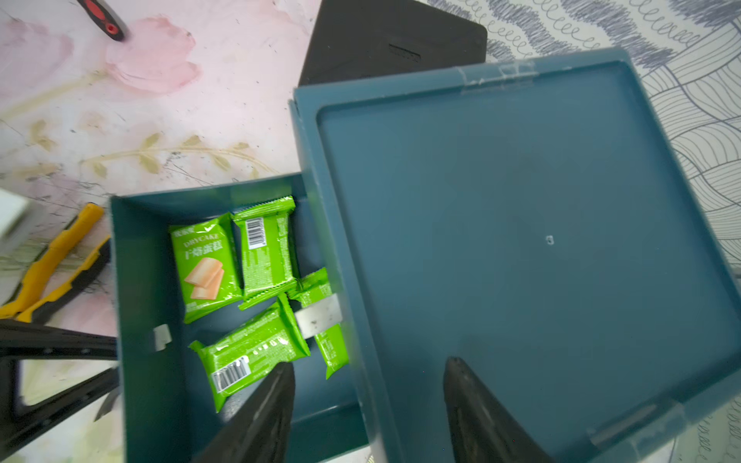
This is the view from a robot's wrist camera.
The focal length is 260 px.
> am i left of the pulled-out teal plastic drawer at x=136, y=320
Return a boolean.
False
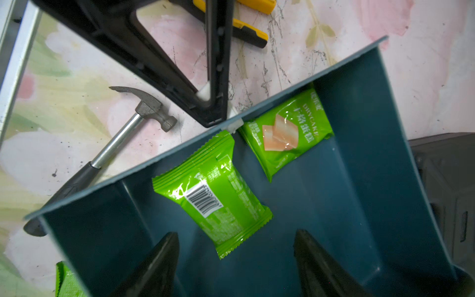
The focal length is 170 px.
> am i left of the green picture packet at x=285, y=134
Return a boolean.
True
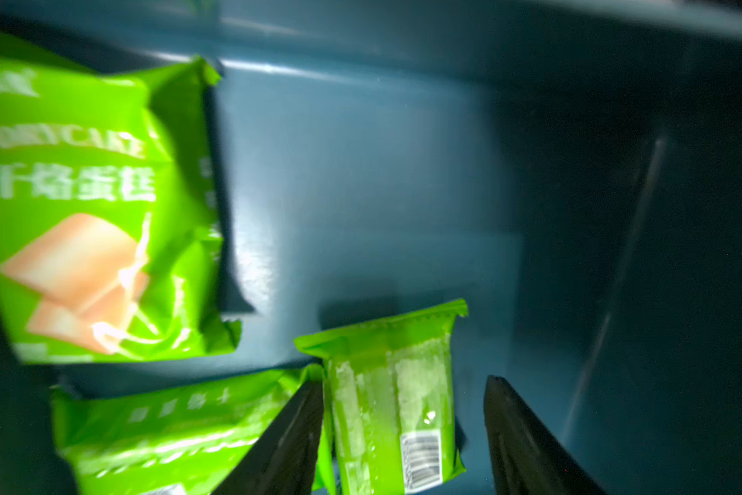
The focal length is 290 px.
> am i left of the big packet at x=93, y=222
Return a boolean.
False
